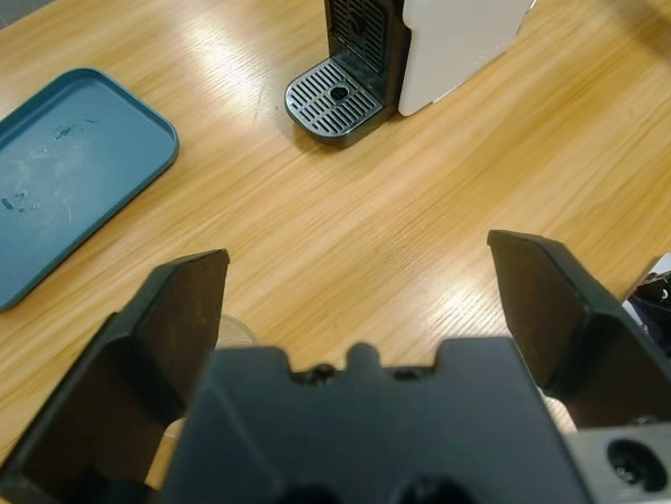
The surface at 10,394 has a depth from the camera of 26.9 cm.
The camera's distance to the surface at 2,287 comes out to 30.0 cm.
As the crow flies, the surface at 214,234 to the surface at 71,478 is 27.2 cm.
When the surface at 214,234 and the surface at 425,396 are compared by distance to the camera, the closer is the surface at 425,396.
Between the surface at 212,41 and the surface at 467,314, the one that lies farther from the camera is the surface at 212,41.
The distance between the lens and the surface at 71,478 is 6.0 cm.
